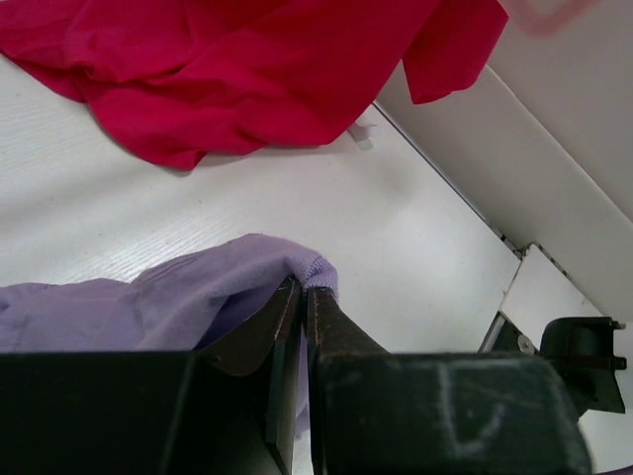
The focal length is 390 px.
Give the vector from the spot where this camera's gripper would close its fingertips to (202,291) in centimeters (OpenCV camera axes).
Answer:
(-4.3, 0.4, 1.3)

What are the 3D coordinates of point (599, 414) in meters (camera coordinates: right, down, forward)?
(0.395, 0.240, 0.538)

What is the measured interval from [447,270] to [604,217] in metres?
0.27

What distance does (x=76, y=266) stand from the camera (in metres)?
0.32

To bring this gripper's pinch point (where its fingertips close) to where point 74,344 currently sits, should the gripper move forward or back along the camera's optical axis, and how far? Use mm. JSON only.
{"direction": "forward", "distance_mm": 118}

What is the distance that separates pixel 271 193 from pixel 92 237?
0.19 metres

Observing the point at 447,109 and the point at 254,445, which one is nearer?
the point at 254,445

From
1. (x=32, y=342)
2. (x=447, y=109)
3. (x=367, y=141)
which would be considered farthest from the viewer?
(x=447, y=109)

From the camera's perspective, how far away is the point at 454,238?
575 mm

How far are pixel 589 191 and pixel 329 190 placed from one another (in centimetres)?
39.8

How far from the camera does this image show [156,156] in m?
0.40

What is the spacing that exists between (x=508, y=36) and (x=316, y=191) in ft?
1.16

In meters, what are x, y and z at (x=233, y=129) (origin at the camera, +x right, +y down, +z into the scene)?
(-0.097, -0.129, 0.438)

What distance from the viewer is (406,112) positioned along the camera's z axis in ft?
2.22

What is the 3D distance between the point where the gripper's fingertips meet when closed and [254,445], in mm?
89

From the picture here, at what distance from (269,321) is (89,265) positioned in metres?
0.30

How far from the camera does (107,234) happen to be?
1.141ft

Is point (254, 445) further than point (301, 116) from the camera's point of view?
No

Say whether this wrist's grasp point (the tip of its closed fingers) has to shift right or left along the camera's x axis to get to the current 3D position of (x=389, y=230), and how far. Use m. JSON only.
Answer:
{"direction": "right", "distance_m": 0.099}

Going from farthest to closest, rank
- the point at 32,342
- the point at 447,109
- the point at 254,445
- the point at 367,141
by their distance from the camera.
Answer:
the point at 447,109, the point at 367,141, the point at 32,342, the point at 254,445

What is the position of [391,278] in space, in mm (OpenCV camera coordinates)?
(89, 44, 481)

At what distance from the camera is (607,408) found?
352 mm

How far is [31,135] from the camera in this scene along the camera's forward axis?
14.05 inches

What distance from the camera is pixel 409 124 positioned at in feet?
2.24

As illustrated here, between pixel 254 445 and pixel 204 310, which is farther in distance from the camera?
pixel 204 310

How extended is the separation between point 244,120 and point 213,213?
0.12m

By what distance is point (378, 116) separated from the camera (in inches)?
24.86
